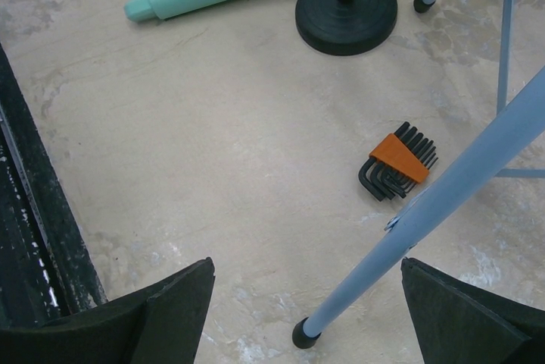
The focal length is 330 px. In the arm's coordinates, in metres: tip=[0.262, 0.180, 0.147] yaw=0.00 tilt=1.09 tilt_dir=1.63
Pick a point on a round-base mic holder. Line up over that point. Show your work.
Round-base mic holder: at (345, 26)
Spot straight below the gripper: (325, 286)
Offset right in the picture: about 0.026 m
Offset up in the picture: about 0.251 m
Picture right, in the arm's axes = (cos(yaw), sin(yaw)) = (cos(0.00), sin(0.00)) = (1.000, 0.000)
Picture up, in the arm's axes = (-sin(yaw), cos(yaw)) = (0.000, 1.000)
Move = offset right * picture right + offset up * picture up = 0.026 * (1.000, 0.000) + 0.251 * (0.000, 1.000) = (0.026, 0.251) m
Target = tip + move = (0.262, 0.180) + (0.026, 0.251) = (0.288, 0.431) m
Distance to move = sqrt(0.026^2 + 0.251^2) = 0.252 m
Lined up already (within 0.02 m)? 0.252 >= 0.02, so no
